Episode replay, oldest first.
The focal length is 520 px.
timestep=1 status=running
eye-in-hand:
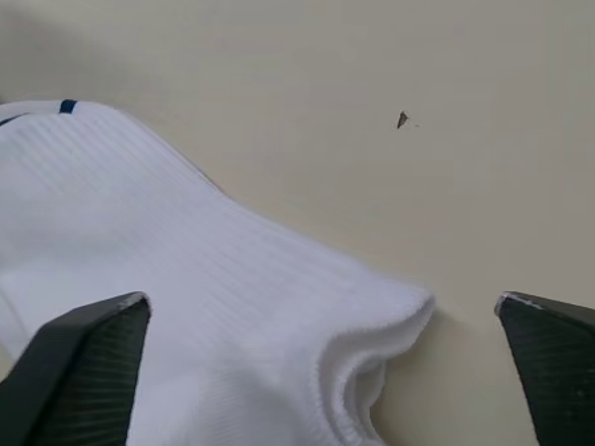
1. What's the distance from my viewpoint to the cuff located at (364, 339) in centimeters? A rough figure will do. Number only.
13
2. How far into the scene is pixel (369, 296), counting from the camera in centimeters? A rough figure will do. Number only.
13
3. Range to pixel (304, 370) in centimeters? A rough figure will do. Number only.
12
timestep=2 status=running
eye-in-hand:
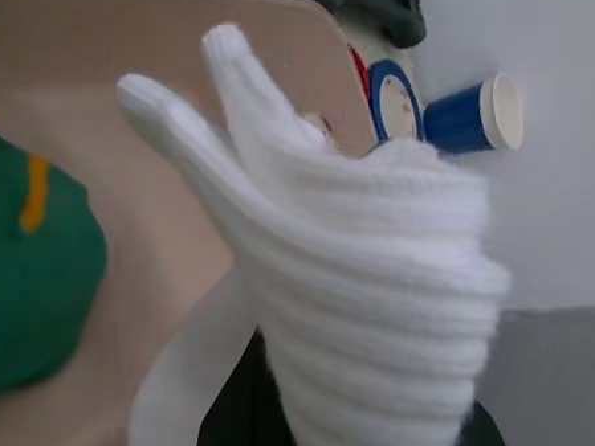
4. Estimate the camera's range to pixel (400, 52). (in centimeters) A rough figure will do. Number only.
61
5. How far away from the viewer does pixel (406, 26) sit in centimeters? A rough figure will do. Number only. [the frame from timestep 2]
55
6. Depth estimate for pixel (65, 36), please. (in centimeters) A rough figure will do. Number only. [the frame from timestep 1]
26
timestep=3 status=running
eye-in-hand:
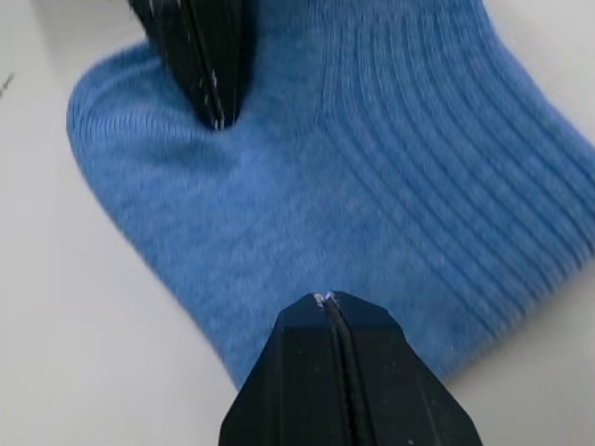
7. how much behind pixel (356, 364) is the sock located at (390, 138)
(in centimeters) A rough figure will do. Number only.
5
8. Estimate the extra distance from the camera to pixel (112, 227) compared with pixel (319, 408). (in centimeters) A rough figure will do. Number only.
6
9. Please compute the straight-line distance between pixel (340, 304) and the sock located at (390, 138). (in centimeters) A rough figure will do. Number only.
5
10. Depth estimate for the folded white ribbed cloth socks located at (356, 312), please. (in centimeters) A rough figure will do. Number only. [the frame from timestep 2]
5
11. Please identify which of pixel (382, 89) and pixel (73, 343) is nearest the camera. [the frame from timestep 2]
pixel (73, 343)
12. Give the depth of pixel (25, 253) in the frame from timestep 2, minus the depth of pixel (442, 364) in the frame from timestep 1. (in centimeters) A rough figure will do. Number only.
4
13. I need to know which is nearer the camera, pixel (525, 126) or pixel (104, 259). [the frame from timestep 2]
pixel (104, 259)
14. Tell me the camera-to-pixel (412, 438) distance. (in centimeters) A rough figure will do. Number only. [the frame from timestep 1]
12
